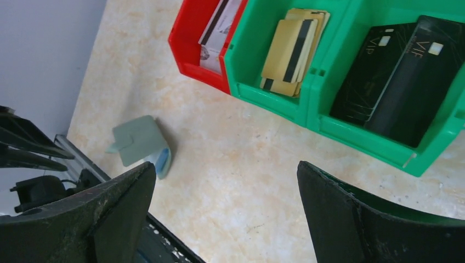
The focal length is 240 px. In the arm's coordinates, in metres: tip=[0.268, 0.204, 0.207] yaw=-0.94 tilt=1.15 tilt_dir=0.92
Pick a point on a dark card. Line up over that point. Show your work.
Dark card: pixel (430, 64)
Going straight down, the gripper lands at: (306, 173)
Offset right in the picture ≈ 0.137 m
Offset up in the picture ≈ 0.107 m
Picture right, in the arm's axes = (cos(yaw), sin(yaw)) = (cos(-0.94), sin(-0.94)) = (0.590, -0.808)
Picture up, in the arm's axes = (-sin(yaw), cos(yaw)) = (0.808, 0.590)
Move = offset right · picture right + offset up · picture up = 0.137 · (0.590, -0.808) + 0.107 · (0.808, 0.590) = (0.167, -0.048) m
Target = tip + move = (0.268, 0.204) + (0.167, -0.048) = (0.435, 0.156) m
Length of the move = √(0.167² + (-0.048)²) = 0.174 m
Lined up before the move (within 0.02 m)? 0.174 ≥ 0.02, so no
